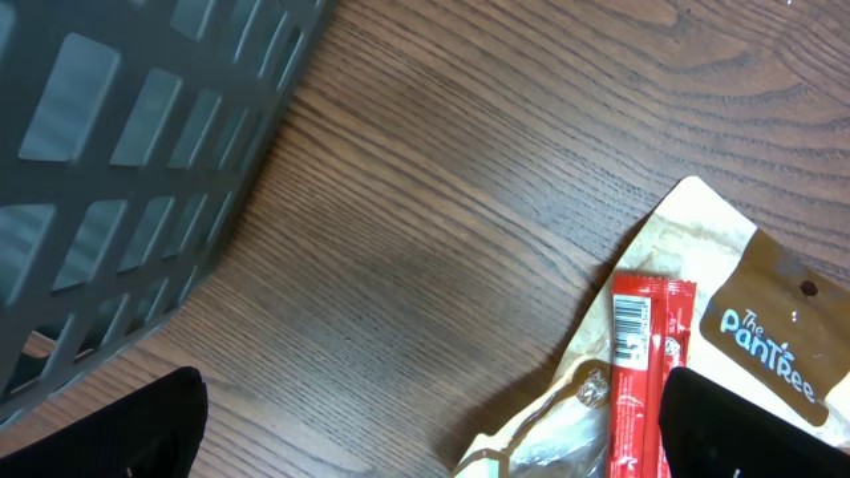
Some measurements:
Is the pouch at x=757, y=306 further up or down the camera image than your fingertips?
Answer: up
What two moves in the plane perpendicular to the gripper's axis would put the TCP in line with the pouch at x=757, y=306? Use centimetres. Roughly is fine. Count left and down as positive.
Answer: (-16, 4)
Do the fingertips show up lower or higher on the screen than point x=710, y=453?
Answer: higher
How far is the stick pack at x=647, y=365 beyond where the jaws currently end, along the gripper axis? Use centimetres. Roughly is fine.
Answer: 8
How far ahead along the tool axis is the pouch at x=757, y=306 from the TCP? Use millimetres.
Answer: 95
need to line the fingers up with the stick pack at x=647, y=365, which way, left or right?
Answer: right
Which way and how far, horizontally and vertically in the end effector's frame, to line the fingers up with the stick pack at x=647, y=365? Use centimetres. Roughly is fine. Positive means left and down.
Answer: (-10, 6)
